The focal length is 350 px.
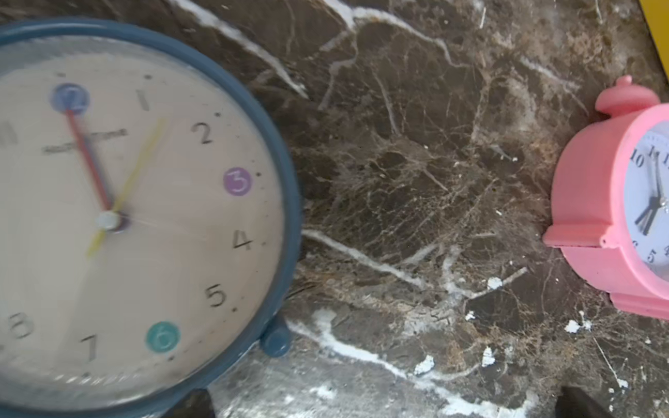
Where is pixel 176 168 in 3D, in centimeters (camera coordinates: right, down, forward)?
(-5.5, -1.4, 13.5)

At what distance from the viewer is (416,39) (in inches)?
7.34

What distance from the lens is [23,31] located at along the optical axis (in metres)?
0.12

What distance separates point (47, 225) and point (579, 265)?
0.815 ft

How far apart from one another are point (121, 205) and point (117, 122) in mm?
27

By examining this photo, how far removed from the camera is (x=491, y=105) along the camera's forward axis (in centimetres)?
19.3

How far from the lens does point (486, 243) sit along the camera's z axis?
189 mm

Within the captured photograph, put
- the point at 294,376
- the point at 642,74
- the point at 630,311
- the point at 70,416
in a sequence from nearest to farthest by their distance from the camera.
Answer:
the point at 70,416
the point at 294,376
the point at 630,311
the point at 642,74

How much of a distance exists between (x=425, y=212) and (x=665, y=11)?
0.21 meters

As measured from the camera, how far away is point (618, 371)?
201 mm

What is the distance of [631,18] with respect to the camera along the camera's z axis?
0.22 meters

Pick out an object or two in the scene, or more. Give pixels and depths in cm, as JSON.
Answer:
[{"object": "dark blue clock", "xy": [91, 219], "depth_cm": 13.0}]

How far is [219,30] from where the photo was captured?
17.0cm

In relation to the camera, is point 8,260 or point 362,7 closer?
point 8,260

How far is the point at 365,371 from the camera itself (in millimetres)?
174

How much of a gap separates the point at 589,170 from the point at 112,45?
219 mm

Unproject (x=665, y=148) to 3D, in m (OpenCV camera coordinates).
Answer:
(0.202, -0.035, 0.185)

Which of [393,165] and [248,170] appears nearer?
[248,170]
